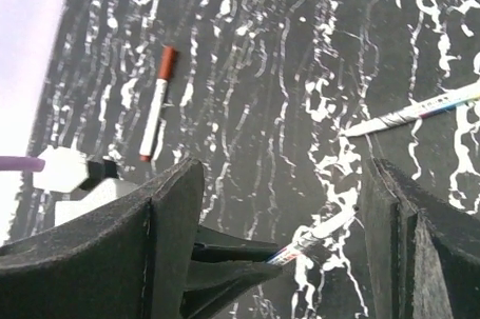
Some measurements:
Seen from the camera, to align the gripper with the reddish-brown pen cap at (165,75), should I move the gripper left or right?
left
Which side should I shove the reddish-brown pen cap at (165,75) from, right or left, so it slides out of the frame across the closer side edge?
right
